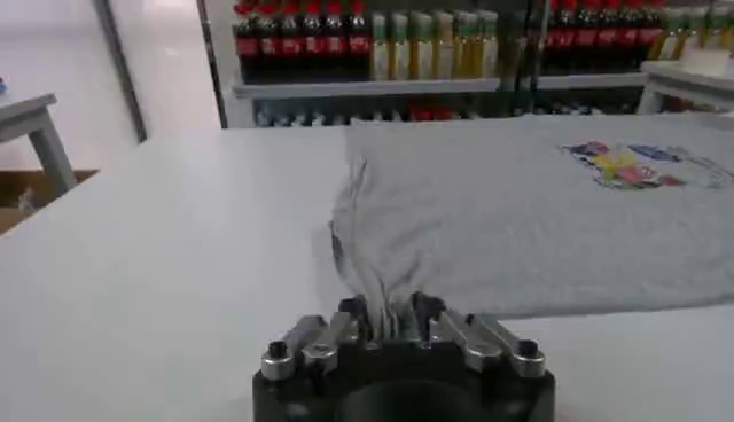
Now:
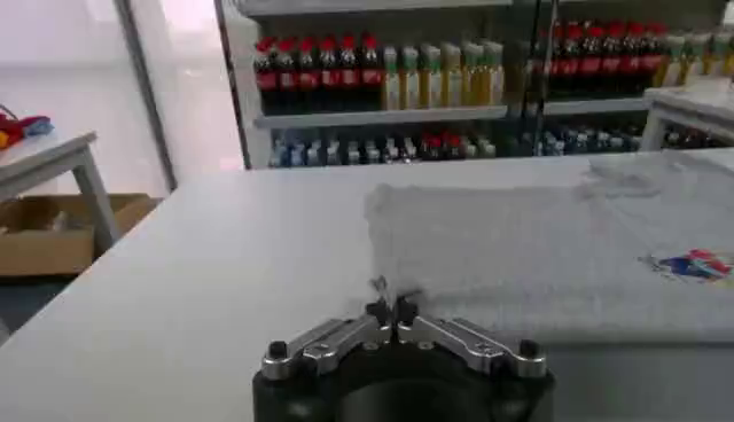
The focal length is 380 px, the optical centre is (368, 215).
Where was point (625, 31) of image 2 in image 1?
[622, 3]
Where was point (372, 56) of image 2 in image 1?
[359, 22]
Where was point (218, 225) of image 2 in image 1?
[183, 181]
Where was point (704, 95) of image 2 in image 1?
[704, 67]
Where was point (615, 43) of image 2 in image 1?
[611, 14]
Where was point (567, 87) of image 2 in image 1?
[561, 60]
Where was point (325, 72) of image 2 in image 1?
[309, 38]
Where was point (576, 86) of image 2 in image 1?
[571, 59]
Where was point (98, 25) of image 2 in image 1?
out of view
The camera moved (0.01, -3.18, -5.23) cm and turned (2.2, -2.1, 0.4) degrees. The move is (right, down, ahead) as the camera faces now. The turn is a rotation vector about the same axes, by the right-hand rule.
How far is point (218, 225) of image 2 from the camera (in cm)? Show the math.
Match in image 1: (183, 181)
Lens distortion: small
With the camera's turn undone = (183, 181) rotated by (-2.2, 2.1, -0.4) degrees = (200, 197)
Disparity in y = 197 - 225 = -28 px
Pixels from centre = 197 - 215 = -18 px
Depth = (focal length * move down - pixels from centre * move ahead) / disparity = (380 * (-3.18) - (-18) * (-5.23)) / (-28) = (-1208.4 - 94.14) / (-28) = -1302.54 / (-28) = 46.5 cm
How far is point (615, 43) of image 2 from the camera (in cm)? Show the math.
Match in image 1: (611, 14)
Lens distortion: small
With the camera's turn undone = (611, 14) rotated by (-2.2, 2.1, -0.4) degrees = (625, 26)
Disparity in y = 26 - 43 = -17 px
Pixels from centre = 26 - 215 = -189 px
Depth = (focal length * move down - pixels from centre * move ahead) / disparity = (380 * (-3.18) - (-189) * (-5.23)) / (-17) = (-1208.4 - 988.47) / (-17) = -2196.87 / (-17) = 129.2 cm
